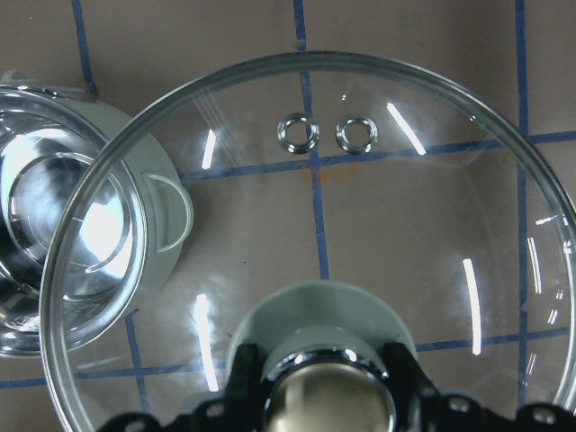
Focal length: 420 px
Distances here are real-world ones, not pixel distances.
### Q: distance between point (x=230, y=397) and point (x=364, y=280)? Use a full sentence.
A string stretched from point (x=230, y=397) to point (x=364, y=280) would measure 39.3 cm.

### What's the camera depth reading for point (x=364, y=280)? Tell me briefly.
The range from the camera to point (x=364, y=280) is 49.6 cm.

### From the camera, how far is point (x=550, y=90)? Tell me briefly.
The range from the camera to point (x=550, y=90) is 45.8 cm.

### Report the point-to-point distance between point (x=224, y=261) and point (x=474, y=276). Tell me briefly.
Point (x=224, y=261) and point (x=474, y=276) sit about 29.7 cm from each other.

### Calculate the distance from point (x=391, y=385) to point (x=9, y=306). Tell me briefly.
From point (x=391, y=385) to point (x=9, y=306) it is 43.6 cm.

